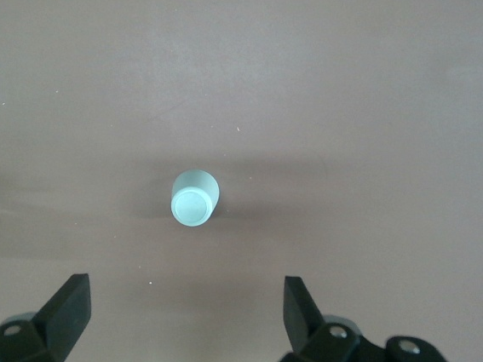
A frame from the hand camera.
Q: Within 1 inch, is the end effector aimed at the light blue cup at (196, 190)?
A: yes
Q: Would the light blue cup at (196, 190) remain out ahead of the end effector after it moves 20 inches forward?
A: no
